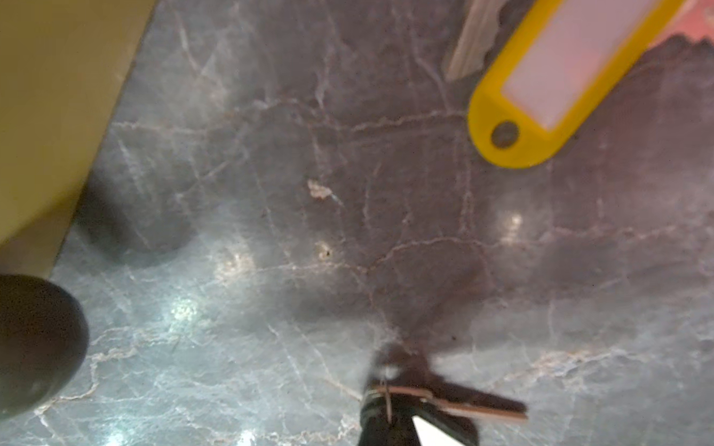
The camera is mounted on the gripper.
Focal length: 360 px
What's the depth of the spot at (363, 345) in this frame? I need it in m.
The camera is 0.109 metres from the spot at (363, 345).
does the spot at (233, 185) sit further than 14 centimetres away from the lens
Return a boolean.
false
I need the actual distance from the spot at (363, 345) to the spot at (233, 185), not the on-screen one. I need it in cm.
Best guess: 5.7 centimetres.
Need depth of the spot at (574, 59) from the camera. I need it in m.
Estimated at 0.068 metres.
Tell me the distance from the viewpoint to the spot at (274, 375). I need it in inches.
That's 4.7 inches.
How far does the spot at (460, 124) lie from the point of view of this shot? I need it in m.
Roughly 0.079 metres from the viewpoint.
